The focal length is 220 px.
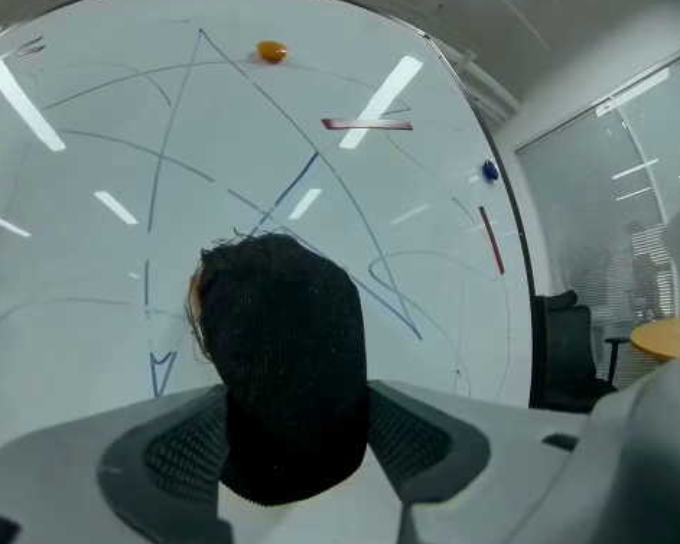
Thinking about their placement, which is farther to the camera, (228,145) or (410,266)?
(410,266)

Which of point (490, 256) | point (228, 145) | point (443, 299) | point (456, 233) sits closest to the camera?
point (228, 145)

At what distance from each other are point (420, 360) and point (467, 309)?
73mm

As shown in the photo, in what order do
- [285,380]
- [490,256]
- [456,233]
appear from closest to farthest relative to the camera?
[285,380] < [456,233] < [490,256]

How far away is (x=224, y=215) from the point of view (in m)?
0.116

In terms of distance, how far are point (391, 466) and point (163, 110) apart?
0.798 feet

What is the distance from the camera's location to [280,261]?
0.280ft

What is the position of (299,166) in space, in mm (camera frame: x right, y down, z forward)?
(-26, -74, 143)

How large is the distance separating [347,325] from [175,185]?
0.419 ft

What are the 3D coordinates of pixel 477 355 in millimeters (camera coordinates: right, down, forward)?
(136, 79, 195)

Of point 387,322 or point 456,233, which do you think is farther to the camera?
point 456,233

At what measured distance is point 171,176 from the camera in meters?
0.104

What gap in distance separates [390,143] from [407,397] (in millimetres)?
202

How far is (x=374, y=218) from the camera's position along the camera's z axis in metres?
0.163

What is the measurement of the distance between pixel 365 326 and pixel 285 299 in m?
0.081

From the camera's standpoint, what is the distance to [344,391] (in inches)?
3.13

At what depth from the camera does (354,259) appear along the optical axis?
0.149m

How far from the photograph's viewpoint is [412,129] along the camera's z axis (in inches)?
8.24

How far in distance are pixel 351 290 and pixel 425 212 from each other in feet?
0.428

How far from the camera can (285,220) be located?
0.433 ft

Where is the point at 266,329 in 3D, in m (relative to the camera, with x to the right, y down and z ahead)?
(-0.027, 0.021, 0.075)

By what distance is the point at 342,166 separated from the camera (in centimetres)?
15.9

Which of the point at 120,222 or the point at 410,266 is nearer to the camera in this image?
the point at 120,222
